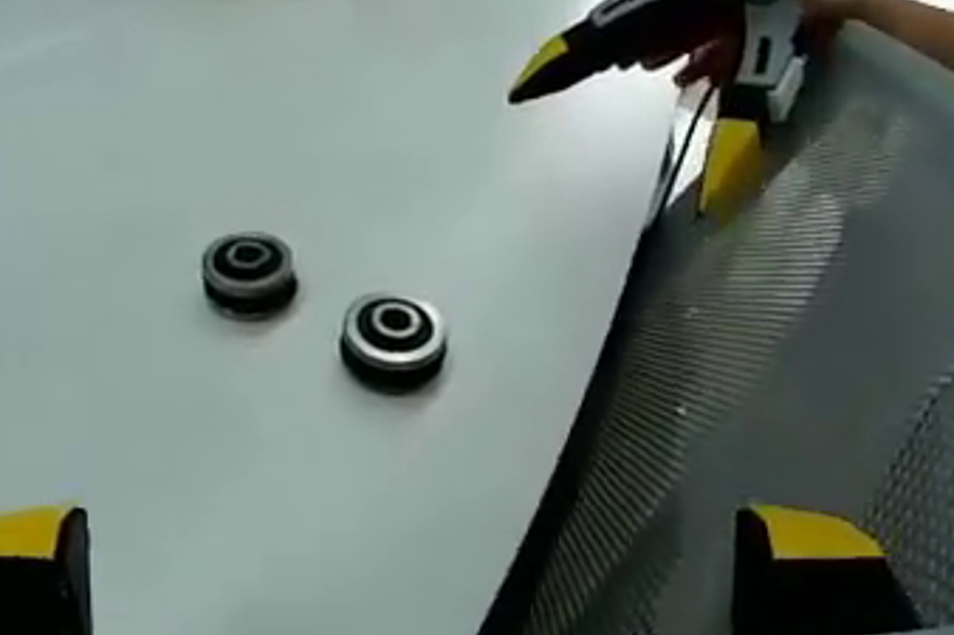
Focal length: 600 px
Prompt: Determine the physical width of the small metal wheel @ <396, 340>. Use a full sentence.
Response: From the image, the width of the small metal wheel @ <396, 340> is estimated at 40 millimetres.

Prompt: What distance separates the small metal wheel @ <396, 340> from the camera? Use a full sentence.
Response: From the lens, the small metal wheel @ <396, 340> is about 234 millimetres away.

